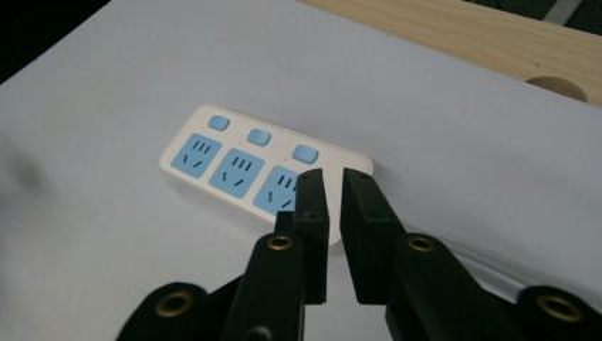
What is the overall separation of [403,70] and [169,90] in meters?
0.244

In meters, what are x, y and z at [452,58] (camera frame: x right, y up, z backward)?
(0.133, 0.098, -0.270)

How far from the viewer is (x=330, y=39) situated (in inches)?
12.44

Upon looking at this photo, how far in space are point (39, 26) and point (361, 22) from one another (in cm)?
47.1

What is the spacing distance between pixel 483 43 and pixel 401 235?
30.2 cm

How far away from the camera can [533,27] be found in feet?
0.966

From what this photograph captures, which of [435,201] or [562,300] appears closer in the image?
[562,300]

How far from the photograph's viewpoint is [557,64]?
26.9 centimetres

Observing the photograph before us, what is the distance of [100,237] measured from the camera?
268mm

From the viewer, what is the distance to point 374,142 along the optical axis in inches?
9.85

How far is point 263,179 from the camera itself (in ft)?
0.733

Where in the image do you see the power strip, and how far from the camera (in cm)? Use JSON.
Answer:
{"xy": [263, 165], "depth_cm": 22.9}

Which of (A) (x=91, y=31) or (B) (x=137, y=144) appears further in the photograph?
(A) (x=91, y=31)

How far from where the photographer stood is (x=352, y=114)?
26.7cm

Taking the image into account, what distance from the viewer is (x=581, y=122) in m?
0.218

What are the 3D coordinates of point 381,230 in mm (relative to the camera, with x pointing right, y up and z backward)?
(19, -14, -73)

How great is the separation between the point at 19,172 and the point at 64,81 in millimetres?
130

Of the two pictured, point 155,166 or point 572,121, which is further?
point 155,166
